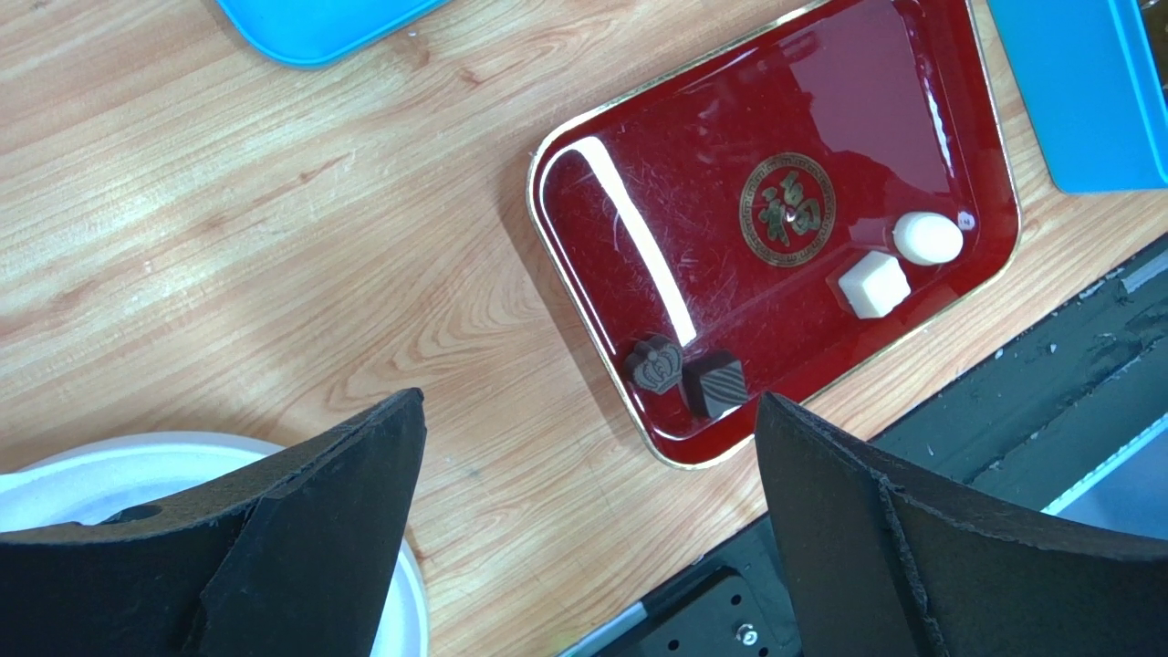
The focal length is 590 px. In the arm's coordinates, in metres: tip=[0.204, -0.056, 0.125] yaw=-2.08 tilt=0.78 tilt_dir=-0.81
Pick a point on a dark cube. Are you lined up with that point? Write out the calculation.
Dark cube: at (712, 377)
Where the gripper would land if it went straight down: (516, 341)
Gap right in the picture: about 0.089 m
Gap up in the picture: about -0.017 m
Picture right, in the arm's axes = (cos(yaw), sin(yaw)) = (cos(-2.08), sin(-2.08)) = (-0.487, -0.873)
Picture up, in the arm's axes = (-sin(yaw), cos(yaw)) = (0.873, -0.487)
Move = gap right * picture right + gap up * picture up = 0.089 * (-0.487, -0.873) + (-0.017) * (0.873, -0.487) = (-0.058, -0.069) m
Target = tip + move = (0.204, -0.056) + (-0.058, -0.069) = (0.146, -0.125) m
Length of the move = sqrt((-0.058)^2 + (-0.069)^2) = 0.090 m
Lined up (within 0.02 m)? 0.090 >= 0.02, so no
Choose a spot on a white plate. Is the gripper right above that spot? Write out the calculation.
White plate: at (103, 477)
Where the gripper would land if it went straight down: (516, 341)
Gap right in the picture: about -0.152 m
Gap up in the picture: about -0.041 m
Picture right, in the arm's axes = (cos(yaw), sin(yaw)) = (cos(-2.08), sin(-2.08)) = (-0.487, -0.873)
Picture up, in the arm's axes = (-sin(yaw), cos(yaw)) = (0.873, -0.487)
Move = gap right * picture right + gap up * picture up = -0.152 * (-0.487, -0.873) + (-0.041) * (0.873, -0.487) = (0.038, 0.153) m
Target = tip + move = (0.204, -0.056) + (0.038, 0.153) = (0.242, 0.097) m
Length of the move = sqrt(0.038^2 + 0.153^2) = 0.158 m
Lined up (within 0.02 m)? 0.158 >= 0.02, so no
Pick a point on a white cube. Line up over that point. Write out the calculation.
White cube: at (873, 284)
Where the gripper would land if it went straight down: (516, 341)
Gap right in the picture: about 0.176 m
Gap up in the picture: about 0.026 m
Picture right, in the arm's axes = (cos(yaw), sin(yaw)) = (cos(-2.08), sin(-2.08)) = (-0.487, -0.873)
Picture up, in the arm's axes = (-sin(yaw), cos(yaw)) = (0.873, -0.487)
Move = gap right * picture right + gap up * picture up = 0.176 * (-0.487, -0.873) + 0.026 * (0.873, -0.487) = (-0.063, -0.166) m
Target = tip + move = (0.204, -0.056) + (-0.063, -0.166) = (0.141, -0.222) m
Length of the move = sqrt((-0.063)^2 + (-0.166)^2) = 0.178 m
Lined up before moving (within 0.02 m)? 0.178 >= 0.02, so no
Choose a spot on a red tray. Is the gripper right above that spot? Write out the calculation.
Red tray: at (841, 101)
Where the gripper would land if it went straight down: (516, 341)
Gap right in the picture: about 0.162 m
Gap up in the picture: about 0.114 m
Picture right, in the arm's axes = (cos(yaw), sin(yaw)) = (cos(-2.08), sin(-2.08)) = (-0.487, -0.873)
Picture up, in the arm's axes = (-sin(yaw), cos(yaw)) = (0.873, -0.487)
Move = gap right * picture right + gap up * picture up = 0.162 * (-0.487, -0.873) + 0.114 * (0.873, -0.487) = (0.021, -0.197) m
Target = tip + move = (0.204, -0.056) + (0.021, -0.197) = (0.225, -0.253) m
Length of the move = sqrt(0.021^2 + (-0.197)^2) = 0.198 m
Lined up (within 0.02 m)? 0.198 >= 0.02, so no
